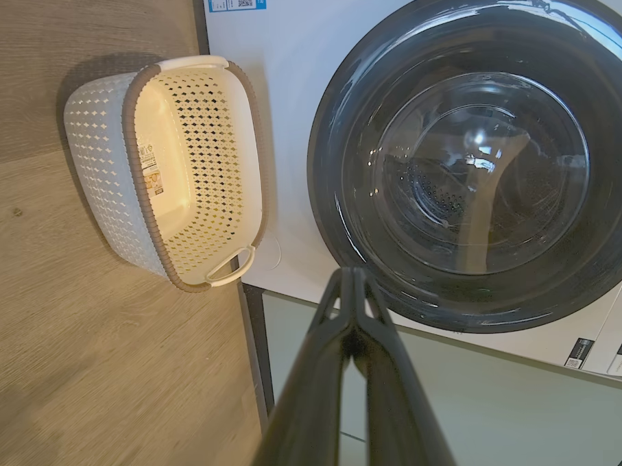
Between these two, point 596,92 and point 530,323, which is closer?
point 596,92

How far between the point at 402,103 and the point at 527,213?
251mm

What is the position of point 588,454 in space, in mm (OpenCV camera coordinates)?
(564, 456, 620)

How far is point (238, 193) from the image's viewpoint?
0.62 metres

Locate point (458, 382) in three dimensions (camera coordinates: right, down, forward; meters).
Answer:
(0.304, 0.309, 0.675)

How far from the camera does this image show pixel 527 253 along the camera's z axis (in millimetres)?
488

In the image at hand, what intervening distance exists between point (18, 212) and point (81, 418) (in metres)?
0.33

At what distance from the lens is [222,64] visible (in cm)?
47.4

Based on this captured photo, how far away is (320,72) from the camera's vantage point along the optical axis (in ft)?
1.69

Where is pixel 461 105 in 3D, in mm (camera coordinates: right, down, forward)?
(222, -188, 474)

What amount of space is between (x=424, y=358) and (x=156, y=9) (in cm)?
79.4

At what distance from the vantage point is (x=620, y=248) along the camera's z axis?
0.41 m

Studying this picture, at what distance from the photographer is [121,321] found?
0.60 metres

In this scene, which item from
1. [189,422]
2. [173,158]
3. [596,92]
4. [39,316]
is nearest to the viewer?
[596,92]

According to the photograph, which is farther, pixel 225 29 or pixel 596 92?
pixel 225 29

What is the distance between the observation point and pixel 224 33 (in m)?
0.55

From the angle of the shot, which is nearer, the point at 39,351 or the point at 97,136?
the point at 97,136

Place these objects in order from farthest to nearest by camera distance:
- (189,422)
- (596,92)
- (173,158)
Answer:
1. (189,422)
2. (173,158)
3. (596,92)

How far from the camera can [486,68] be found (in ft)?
1.42

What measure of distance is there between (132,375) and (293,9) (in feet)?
2.18

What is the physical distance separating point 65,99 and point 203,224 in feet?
0.87

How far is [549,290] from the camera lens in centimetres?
47.6

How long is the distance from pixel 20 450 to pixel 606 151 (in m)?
0.86
